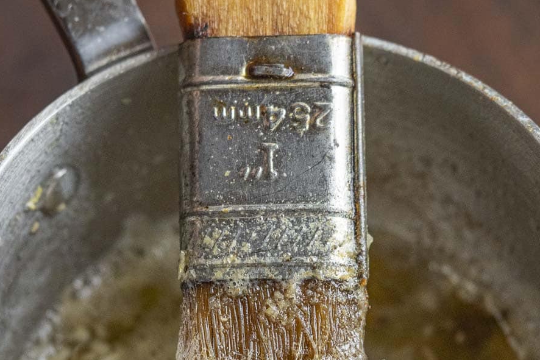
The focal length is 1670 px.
Q1. Estimate, in the real 3D scene, the distance from the metal brush ferrule at pixel column 272, row 159 to the surface at column 260, row 287. Roughly is fine. Write numbers in words.
A1. eighteen millimetres

Q2. what depth is the metal brush ferrule at pixel column 272, row 159 at
Roughly is fine. Write numbers in words.
A2. two hundred thirty-three millimetres

Q3. Along the viewing direction, how far away is the surface at column 200, row 208? Roughly is fine. Write numbers in words.
A3. two hundred thirty-four millimetres

Q4. Quick one: the surface at column 260, row 287 or the surface at column 442, row 162, which is farther out from the camera?
A4. the surface at column 442, row 162

